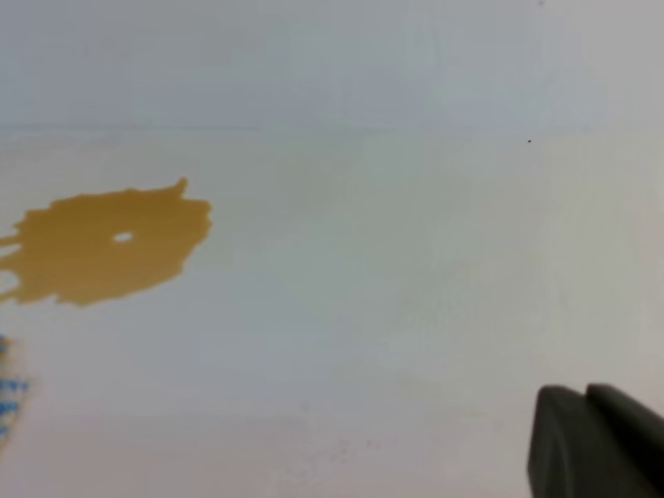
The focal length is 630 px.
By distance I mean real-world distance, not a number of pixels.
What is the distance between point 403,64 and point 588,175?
0.161 m

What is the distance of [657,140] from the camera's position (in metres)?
0.517

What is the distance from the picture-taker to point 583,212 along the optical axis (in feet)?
1.441

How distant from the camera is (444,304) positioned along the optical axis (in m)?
0.371

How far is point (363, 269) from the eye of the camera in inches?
15.50

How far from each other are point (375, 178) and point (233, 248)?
0.410ft

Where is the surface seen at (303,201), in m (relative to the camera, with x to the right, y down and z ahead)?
(-0.012, -0.047, 0.448)

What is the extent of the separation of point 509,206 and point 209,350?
9.18 inches

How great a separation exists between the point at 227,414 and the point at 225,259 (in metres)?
0.118

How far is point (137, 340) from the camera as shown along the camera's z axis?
351 millimetres

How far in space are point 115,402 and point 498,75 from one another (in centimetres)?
36.1

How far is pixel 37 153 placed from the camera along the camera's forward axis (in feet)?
1.607

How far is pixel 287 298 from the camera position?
376mm

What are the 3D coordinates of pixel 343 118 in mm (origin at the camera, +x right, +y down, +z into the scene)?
(18, -118, 502)

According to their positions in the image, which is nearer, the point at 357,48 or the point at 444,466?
the point at 444,466

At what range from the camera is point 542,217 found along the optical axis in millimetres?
434

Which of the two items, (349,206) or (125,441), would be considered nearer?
(125,441)

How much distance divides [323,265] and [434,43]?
0.640ft

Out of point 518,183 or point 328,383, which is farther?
point 518,183

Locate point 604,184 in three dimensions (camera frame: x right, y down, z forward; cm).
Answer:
(20.8, -6.1, 46.6)

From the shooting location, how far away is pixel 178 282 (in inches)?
15.14
